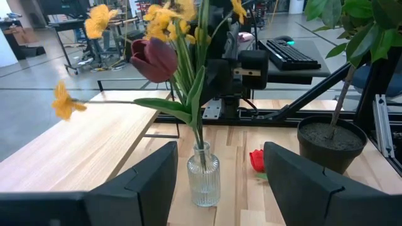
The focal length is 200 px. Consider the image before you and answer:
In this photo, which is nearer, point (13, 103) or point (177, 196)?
point (177, 196)

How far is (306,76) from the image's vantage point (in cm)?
77.7

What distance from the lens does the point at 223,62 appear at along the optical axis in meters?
0.282

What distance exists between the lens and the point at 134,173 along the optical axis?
69mm

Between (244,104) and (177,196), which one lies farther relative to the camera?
(244,104)

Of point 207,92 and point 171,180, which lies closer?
point 171,180

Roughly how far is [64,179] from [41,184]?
2.9 cm

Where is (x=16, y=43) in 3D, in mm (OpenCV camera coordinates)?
(-4012, -1535, 4330)

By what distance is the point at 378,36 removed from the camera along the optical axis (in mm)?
256

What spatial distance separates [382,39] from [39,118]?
3128 millimetres

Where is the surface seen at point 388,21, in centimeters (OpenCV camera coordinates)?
(23.2, -11.7, 25.2)

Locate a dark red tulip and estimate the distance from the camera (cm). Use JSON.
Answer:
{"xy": [153, 59], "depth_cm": 21.4}

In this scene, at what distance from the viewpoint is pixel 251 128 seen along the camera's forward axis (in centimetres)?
60.1

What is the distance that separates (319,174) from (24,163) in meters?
0.400

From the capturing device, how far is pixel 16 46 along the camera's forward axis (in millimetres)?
4350

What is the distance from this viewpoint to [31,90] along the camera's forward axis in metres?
3.232

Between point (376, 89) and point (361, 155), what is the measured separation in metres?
0.166

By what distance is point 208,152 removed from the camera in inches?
13.74
